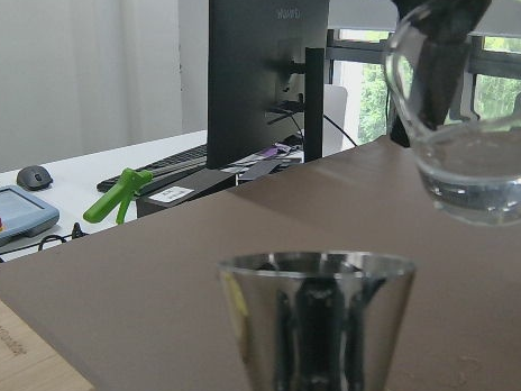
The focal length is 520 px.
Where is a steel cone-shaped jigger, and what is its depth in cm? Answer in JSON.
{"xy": [317, 316], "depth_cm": 13.7}
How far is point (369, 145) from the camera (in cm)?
124.3
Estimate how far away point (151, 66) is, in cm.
248.1
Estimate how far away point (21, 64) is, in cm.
252.6
